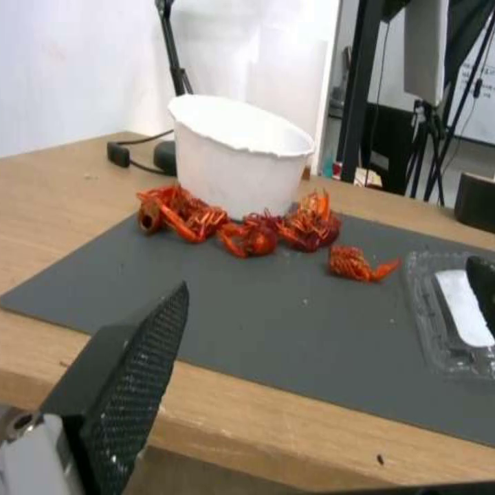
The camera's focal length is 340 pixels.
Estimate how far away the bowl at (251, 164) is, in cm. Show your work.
Physical size: about 18.1 cm
Edge pixels: (175, 132), (298, 185)
Size in pixels = sqrt((298 - 175)^2 + (185 - 132)^2) = 134 px
Depth = focal length * physical size / size in pixels = 340 * 18.1 / 134 = 45.9 cm
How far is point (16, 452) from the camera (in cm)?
6.0
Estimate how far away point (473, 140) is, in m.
2.418
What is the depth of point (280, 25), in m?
0.746
